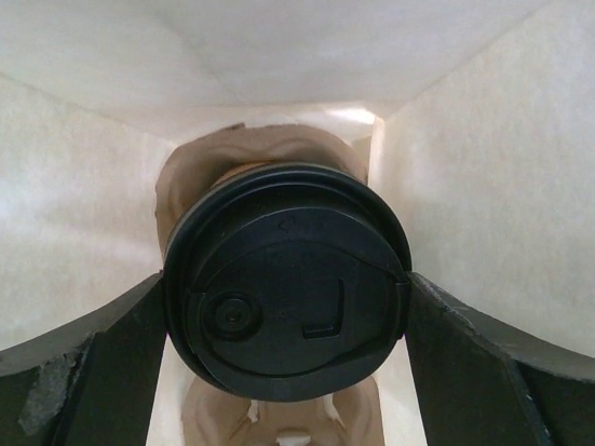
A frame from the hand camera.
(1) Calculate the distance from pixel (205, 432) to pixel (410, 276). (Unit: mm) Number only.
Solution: 191
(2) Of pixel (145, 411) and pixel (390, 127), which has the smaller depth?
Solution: pixel (145, 411)
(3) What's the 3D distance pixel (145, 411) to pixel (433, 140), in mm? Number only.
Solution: 190
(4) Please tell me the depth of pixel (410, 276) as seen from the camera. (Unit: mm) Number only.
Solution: 139
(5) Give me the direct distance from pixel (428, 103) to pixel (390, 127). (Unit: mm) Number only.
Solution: 23
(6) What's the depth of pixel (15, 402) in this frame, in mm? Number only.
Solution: 62
